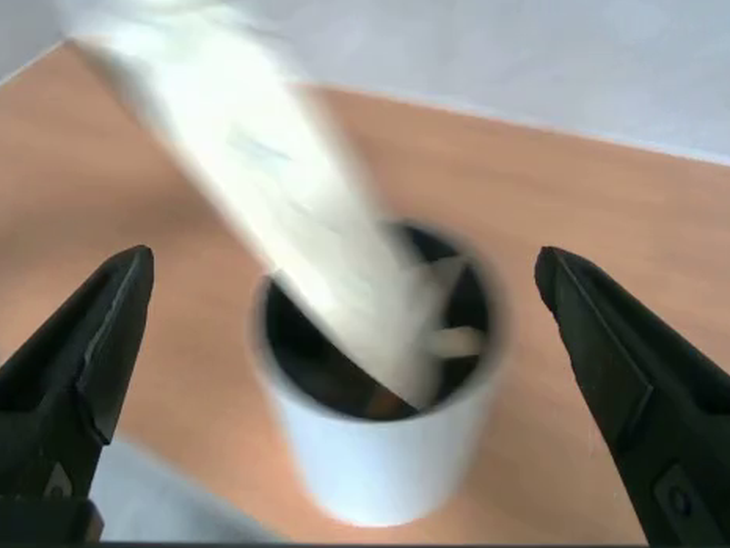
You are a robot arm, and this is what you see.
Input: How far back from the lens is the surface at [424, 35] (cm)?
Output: 65.4 cm.
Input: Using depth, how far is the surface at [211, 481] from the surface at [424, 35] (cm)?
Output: 56.8 cm.
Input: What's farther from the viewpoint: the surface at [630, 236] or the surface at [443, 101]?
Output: The surface at [443, 101].
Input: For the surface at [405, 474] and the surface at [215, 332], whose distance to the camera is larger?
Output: The surface at [215, 332].
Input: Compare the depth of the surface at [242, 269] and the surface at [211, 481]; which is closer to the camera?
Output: The surface at [211, 481].
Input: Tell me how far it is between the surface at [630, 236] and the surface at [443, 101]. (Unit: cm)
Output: 30.3 cm.
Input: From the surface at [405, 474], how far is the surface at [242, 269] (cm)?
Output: 32.7 cm.
